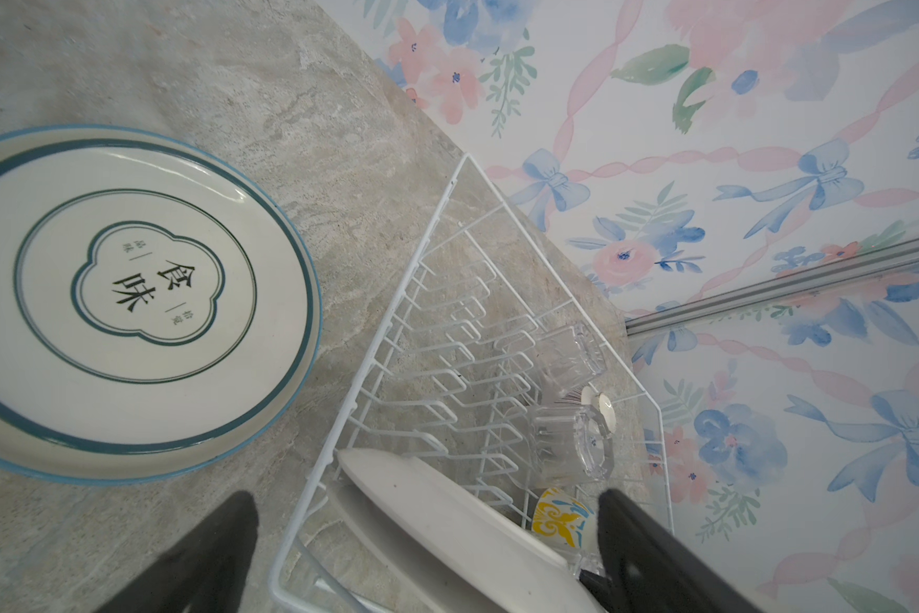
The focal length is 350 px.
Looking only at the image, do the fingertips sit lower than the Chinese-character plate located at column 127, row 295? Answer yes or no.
Yes.
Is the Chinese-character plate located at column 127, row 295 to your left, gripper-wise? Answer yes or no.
Yes.
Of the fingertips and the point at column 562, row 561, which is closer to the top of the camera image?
The fingertips.
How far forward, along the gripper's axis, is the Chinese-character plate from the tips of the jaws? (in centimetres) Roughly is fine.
14 cm forward.
